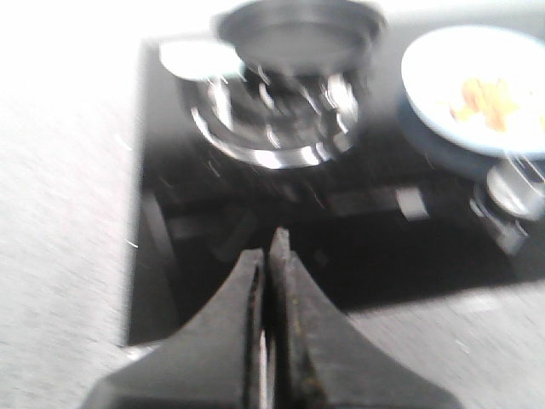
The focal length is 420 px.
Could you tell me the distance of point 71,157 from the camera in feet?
1.345

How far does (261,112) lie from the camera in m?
0.394

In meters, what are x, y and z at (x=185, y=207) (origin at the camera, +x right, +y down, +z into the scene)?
(-0.075, 0.019, 0.357)

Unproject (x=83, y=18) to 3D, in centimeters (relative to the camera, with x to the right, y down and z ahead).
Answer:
(-27.8, -24.4, 61.6)

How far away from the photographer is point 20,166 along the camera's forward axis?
1.320 feet

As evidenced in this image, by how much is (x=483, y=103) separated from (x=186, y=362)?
44.9cm

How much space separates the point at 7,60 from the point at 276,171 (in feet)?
1.325

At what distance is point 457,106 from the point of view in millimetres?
423

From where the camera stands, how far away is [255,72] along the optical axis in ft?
1.118

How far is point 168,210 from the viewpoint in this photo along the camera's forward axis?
1.164ft

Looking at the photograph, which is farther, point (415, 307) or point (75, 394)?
point (415, 307)

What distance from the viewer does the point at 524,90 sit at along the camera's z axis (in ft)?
1.468

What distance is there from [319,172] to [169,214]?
0.138 metres

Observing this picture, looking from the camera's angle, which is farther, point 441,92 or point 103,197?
point 441,92

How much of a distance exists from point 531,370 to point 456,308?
0.054 m

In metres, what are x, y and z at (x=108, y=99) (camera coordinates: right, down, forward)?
(-0.186, -0.097, 0.474)

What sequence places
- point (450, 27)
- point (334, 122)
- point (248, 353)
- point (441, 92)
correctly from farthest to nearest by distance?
point (450, 27) > point (441, 92) > point (334, 122) > point (248, 353)

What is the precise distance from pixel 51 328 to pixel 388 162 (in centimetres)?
30.3

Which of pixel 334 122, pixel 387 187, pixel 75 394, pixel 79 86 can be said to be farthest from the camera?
pixel 79 86

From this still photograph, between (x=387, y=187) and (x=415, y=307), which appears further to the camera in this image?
(x=387, y=187)

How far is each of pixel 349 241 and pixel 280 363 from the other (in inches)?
9.97

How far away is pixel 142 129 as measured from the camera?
0.434 metres

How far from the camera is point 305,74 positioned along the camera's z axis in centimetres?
33.8
